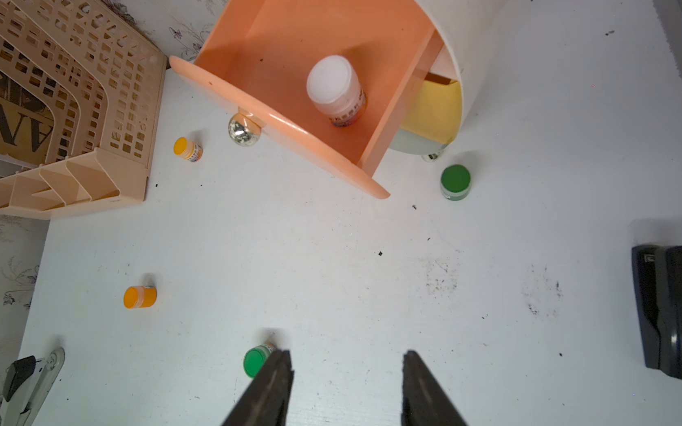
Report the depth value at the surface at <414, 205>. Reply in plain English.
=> I'd estimate 35.1 cm.
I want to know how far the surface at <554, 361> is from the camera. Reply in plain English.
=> I'd estimate 27.4 cm.
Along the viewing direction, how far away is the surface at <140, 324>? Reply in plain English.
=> Roughly 46.8 cm from the viewpoint.
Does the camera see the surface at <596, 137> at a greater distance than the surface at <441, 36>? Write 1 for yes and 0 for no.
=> 1
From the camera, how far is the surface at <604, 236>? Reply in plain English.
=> 28.1 cm or so.
